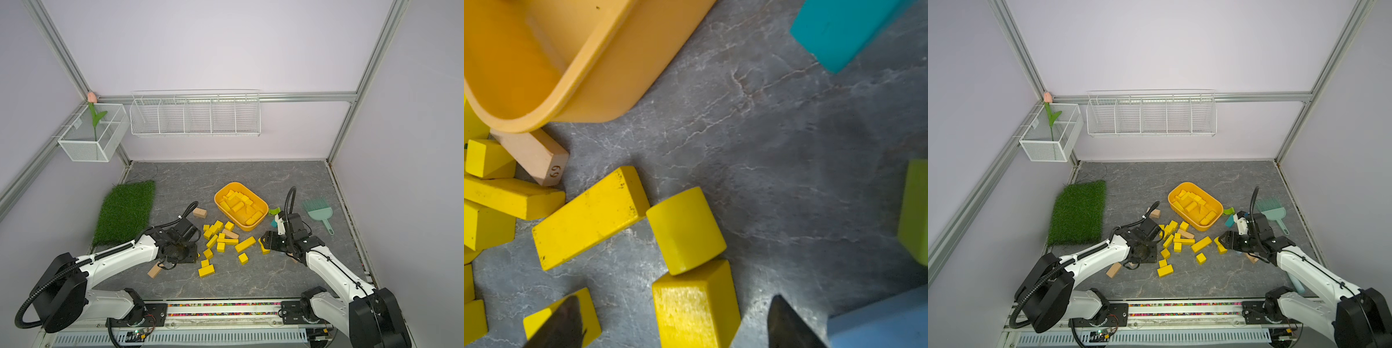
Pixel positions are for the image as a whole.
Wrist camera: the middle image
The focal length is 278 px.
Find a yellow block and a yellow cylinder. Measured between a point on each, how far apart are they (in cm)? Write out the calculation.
Yellow block: pixel (695, 309), depth ≈ 11.9 cm
Yellow cylinder: pixel (685, 234), depth ≈ 12.5 cm
Gap across the image ≈ 2.9 cm
Depth gap = 12.5 - 11.9 = 0.6 cm
Total distance = √(gap across the image² + depth gap²) = √(2.9² + 0.6²) = 3.0 cm
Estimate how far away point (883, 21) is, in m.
0.099
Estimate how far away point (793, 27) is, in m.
0.126
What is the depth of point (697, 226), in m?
0.126
